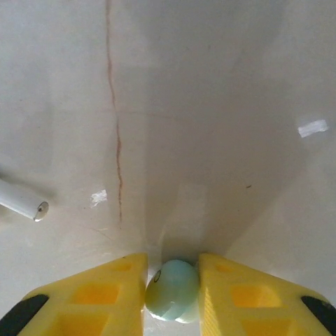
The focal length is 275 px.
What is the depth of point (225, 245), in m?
0.086
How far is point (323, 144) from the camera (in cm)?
6.4
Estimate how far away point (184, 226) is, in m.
0.083
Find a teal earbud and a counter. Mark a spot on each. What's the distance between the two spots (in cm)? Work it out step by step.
Teal earbud: pixel (171, 288), depth ≈ 8.2 cm
Counter: pixel (241, 105), depth ≈ 6.2 cm
Offset across the image ≈ 5.3 cm
Depth offset = 8.2 - 6.2 = 2.0 cm
Total distance = sqrt(offset across the image^2 + depth offset^2) = sqrt(5.3^2 + 2.0^2) = 5.7 cm
